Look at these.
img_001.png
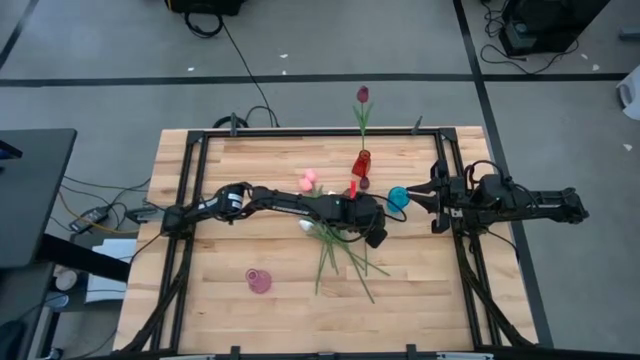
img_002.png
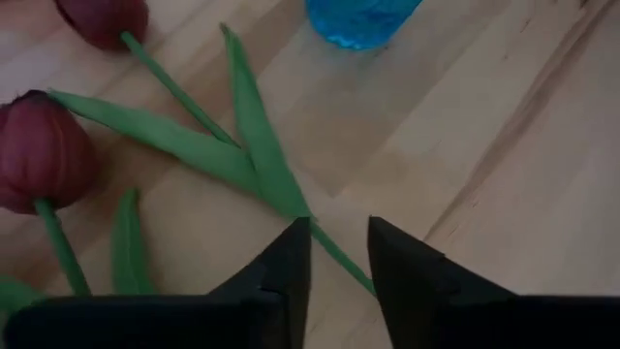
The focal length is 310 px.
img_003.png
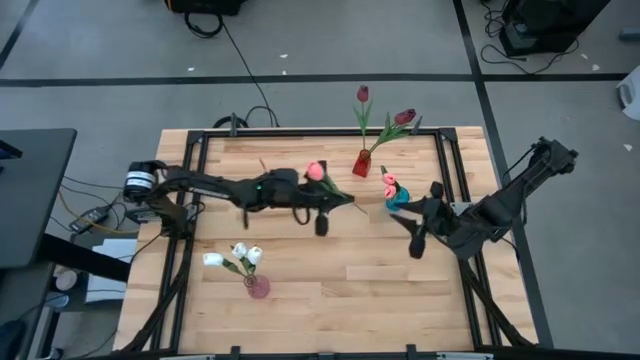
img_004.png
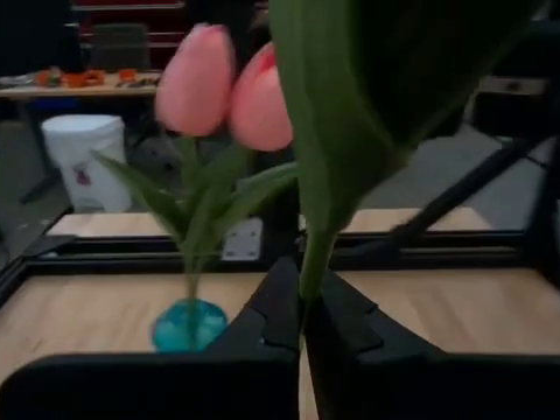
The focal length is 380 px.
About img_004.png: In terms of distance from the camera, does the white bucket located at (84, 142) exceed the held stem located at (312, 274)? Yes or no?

yes

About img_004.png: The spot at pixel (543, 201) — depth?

505 mm

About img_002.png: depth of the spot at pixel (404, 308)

73 mm

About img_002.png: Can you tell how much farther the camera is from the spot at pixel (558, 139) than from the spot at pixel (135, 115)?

39 mm

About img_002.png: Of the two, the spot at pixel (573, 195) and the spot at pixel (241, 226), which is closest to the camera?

the spot at pixel (241, 226)

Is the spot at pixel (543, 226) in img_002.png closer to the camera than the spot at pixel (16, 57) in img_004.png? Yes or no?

yes

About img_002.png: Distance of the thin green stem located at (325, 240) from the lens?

146 mm

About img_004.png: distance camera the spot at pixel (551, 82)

209 mm

